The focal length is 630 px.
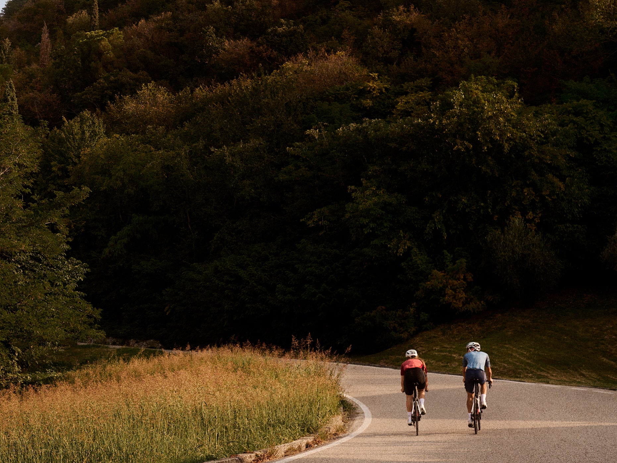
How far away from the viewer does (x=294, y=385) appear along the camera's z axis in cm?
1332

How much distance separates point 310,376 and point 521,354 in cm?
1423

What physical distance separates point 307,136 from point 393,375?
2599 cm

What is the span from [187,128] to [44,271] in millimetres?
29717

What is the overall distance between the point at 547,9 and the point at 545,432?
43522 millimetres

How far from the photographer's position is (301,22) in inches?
2684

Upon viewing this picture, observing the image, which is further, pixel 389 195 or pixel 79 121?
pixel 79 121

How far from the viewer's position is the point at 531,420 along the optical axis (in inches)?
471

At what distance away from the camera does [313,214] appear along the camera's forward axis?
37.7 metres

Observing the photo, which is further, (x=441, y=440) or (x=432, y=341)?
(x=432, y=341)

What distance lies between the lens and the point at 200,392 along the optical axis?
39.3ft

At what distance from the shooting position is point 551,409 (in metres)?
13.3

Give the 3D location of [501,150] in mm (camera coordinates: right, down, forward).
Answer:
(9570, -3997, 31464)

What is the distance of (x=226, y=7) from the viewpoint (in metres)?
75.6

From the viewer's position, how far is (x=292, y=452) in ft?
31.8

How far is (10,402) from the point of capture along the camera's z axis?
46.6ft

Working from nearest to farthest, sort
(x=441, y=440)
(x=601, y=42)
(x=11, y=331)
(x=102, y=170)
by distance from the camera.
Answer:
1. (x=441, y=440)
2. (x=11, y=331)
3. (x=601, y=42)
4. (x=102, y=170)

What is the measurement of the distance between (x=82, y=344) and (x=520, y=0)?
4058cm

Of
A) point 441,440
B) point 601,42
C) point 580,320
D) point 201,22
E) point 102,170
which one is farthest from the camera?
point 201,22

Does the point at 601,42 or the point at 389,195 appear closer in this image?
the point at 389,195

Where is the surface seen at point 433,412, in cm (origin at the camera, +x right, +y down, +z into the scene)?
(258, 375, 1311)

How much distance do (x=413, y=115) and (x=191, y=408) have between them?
29194mm

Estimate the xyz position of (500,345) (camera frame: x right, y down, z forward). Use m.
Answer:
(8.27, 4.89, 27.22)
